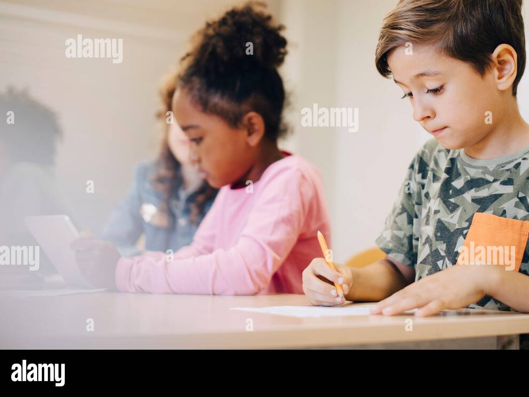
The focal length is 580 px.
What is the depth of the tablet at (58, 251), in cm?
98.9
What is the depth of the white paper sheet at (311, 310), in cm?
66.0
